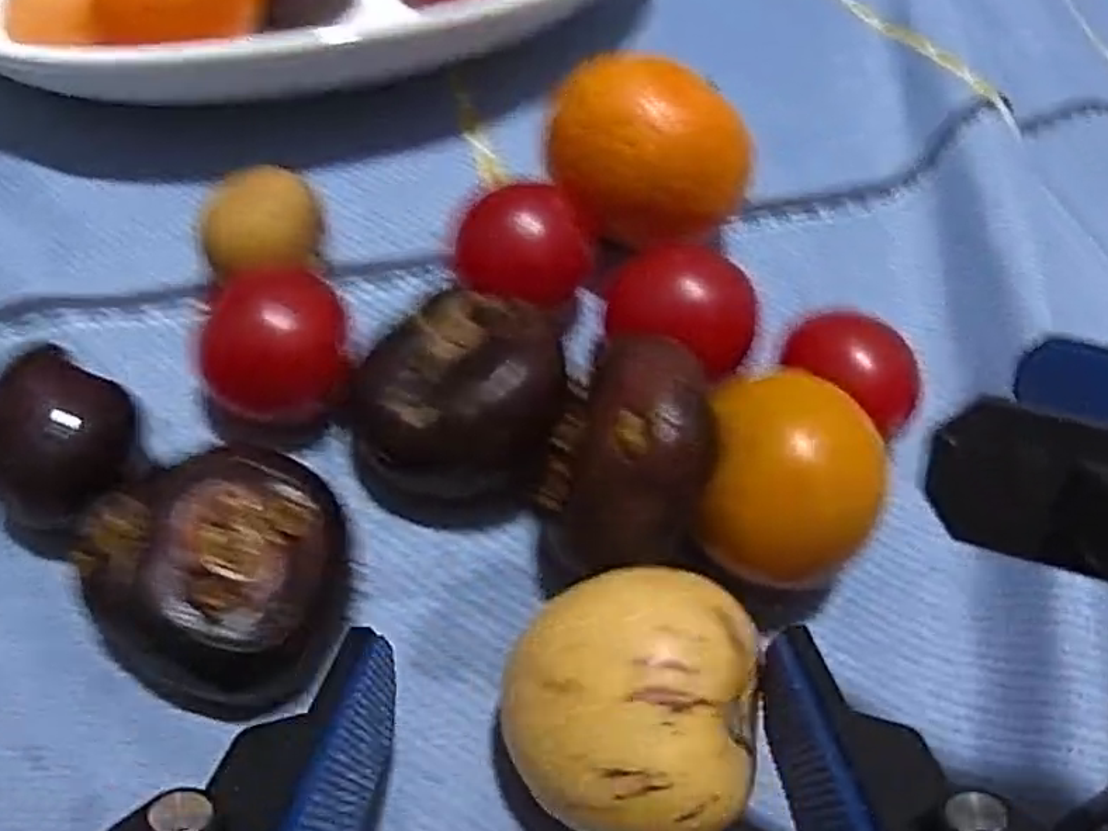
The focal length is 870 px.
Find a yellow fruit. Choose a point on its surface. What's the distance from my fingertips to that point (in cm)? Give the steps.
Where the fingertips would meet: at (573, 661), depth ~ 13.1 cm
Yellow fruit: at (629, 706), depth ~ 10.2 cm
Forward = object depth - fingertip depth = 10.2 - 13.1 = -2.9 cm
Right of the fingertips ~ 0.7 cm
Down from the fingertips ~ -0.2 cm
Total distance = sqrt(forward**2 + right**2 + down**2) = sqrt((-2.9)**2 + 0.7**2 + (-0.2)**2) = 3.0 cm
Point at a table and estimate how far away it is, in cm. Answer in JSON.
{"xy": [1079, 184], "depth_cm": 24.3}
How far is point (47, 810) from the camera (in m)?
0.116
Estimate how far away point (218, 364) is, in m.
0.143
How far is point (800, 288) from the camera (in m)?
0.201
